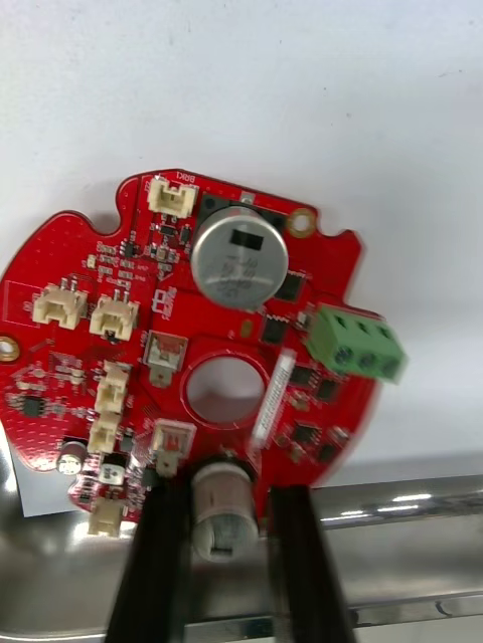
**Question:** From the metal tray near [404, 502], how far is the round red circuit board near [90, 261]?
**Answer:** 0.122 metres.

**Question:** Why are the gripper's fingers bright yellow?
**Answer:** The gripper's fingers are not yellow; they look black.

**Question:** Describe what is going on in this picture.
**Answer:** A roughly round circuit board with a hole near its middle is seen from above, with the dark fingers of a gripper reaching in from the bottom. It carries many small connectors and chips, plus a couple of large cylindrical parts. Behind it are a pale surface and a shiny metal edge.

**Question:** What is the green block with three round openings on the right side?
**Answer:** A screw terminal block

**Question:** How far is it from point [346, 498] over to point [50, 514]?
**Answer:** 0.094 metres.

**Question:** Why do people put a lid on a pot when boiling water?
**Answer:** A lid traps heat and steam, so the water boils sooner.

